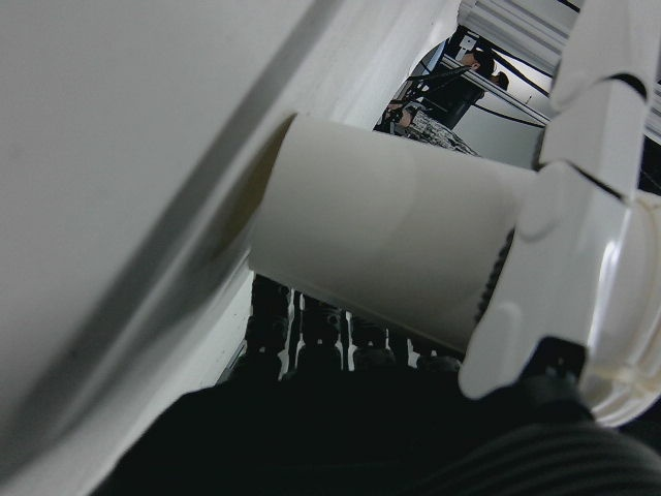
Measured in 3D, the distance from pixel 308,368 to the cup near 382,233 is 38 millimetres.
Seen from the camera, pixel 388,425 lies at a depth of 91 millimetres.
The difference in camera distance, the cup near 382,233 minus pixel 576,104, is 20 millimetres.
Given pixel 143,389 and pixel 215,321, the farther one from the lens is pixel 215,321.
The distance from the camera to pixel 308,368 is 118 millimetres.
Between pixel 314,454 and pixel 473,322, the one closer to the camera is pixel 314,454.
